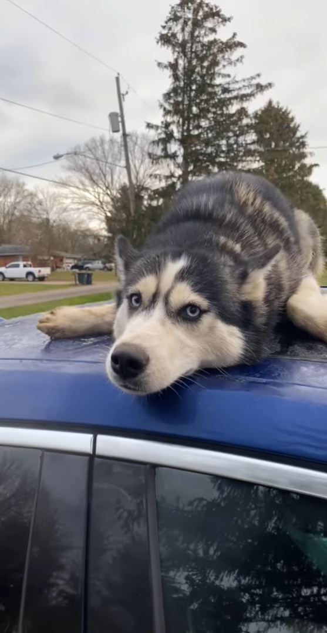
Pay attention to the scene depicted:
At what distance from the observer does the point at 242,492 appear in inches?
50.5

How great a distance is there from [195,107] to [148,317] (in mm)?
30551

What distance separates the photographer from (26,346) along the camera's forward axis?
84.5 inches

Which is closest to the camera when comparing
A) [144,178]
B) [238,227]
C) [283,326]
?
[283,326]

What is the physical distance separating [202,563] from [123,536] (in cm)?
19

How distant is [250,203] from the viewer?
375cm

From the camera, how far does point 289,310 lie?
2.87m

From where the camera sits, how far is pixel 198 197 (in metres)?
3.77

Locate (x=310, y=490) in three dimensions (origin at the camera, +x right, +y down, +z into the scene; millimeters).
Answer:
(320, 377, 1228)

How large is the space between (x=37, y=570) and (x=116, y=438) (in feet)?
1.21

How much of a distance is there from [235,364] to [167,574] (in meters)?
0.95

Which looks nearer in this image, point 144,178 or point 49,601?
point 49,601

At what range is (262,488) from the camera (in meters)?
1.26

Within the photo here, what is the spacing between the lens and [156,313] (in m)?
2.45

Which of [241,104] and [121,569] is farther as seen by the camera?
[241,104]

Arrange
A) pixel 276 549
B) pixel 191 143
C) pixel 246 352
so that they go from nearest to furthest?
pixel 276 549, pixel 246 352, pixel 191 143

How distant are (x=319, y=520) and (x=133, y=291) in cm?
166

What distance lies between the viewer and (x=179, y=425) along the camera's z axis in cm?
139

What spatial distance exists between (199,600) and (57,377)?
698 millimetres

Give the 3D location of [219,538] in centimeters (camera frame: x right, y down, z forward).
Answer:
(13, 51, 131)

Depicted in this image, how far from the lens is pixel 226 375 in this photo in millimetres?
1759

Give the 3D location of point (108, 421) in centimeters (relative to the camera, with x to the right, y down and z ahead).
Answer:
(-14, 27, 145)

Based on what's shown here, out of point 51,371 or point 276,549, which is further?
point 51,371
